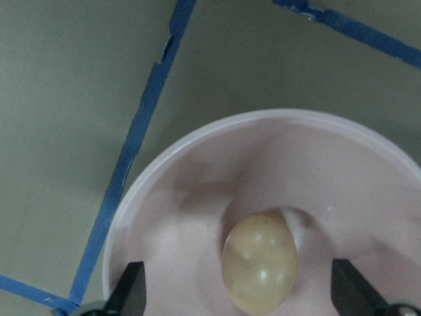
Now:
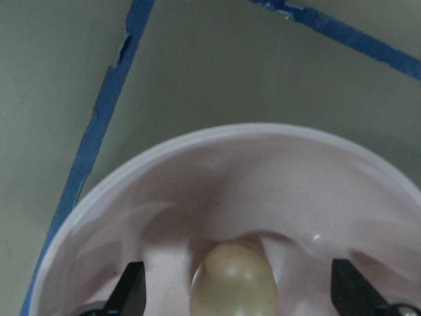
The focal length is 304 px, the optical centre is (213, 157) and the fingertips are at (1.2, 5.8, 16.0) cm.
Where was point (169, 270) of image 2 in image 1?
[203, 238]
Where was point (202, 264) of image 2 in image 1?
[230, 235]
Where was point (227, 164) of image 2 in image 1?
[254, 146]
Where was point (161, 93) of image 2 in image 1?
[198, 85]
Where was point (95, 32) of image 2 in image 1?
[143, 34]
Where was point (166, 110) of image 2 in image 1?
[202, 100]
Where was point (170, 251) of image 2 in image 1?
[204, 221]
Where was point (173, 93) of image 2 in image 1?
[208, 85]
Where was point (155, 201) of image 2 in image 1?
[192, 178]
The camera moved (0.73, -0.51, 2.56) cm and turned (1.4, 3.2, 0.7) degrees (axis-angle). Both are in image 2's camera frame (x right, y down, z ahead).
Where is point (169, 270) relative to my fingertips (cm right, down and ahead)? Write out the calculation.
In image 1: (203, 238)
Lens distortion: small
Corrected for the turn = (203, 238) rotated by (-1.4, -3.2, -0.7) degrees = (187, 247)
Disparity in y = 247 - 270 = -23 px
Pixels from centre = 247 - 157 = 90 px
Depth = (focal length * move down - pixels from centre * move ahead) / disparity = (304 * (-0.51) - 90 * 2.56) / (-23) = (-155.04 - 230.4) / (-23) = -385.44 / (-23) = 16.8 cm
Right of the camera = (x - centre x) * depth / focal length = (169 - 213) * 16.8 / 304 = -2.4 cm
Down from the camera = (y - centre y) * depth / focal length = (270 - 157) * 16.8 / 304 = 6.2 cm
From the fingertips = (right, down, depth) - fingertips = (-2.4, 6.2, 16.8) - (1.2, 5.8, 16.0) = (-3.6, 0.4, 0.8) cm
Between the fingers? maybe
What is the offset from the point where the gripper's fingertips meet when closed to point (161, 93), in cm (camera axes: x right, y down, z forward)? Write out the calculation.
In image 1: (198, 85)
Lens distortion: small
Corrected for the turn = (198, 85) rotated by (-1.4, -3.2, -0.7) degrees = (180, 93)
Disparity in x = 180 - 161 = 19 px
Pixels from centre = 180 - 213 = -33 px
Depth = (focal length * move right - pixels from centre * move ahead) / disparity = (304 * 0.73 - (-33) * 2.56) / 19 = (221.92 - (-84.48)) / 19 = 306.4 / 19 = 16.1 cm
Right of the camera = (x - centre x) * depth / focal length = (161 - 213) * 16.1 / 304 = -2.8 cm
Down from the camera = (y - centre y) * depth / focal length = (93 - 157) * 16.1 / 304 = -3.4 cm
From the fingertips = (right, down, depth) - fingertips = (-2.8, -3.4, 16.1) - (1.2, 5.8, 16.0) = (-4.0, -9.2, 0.1) cm
Between the fingers? no
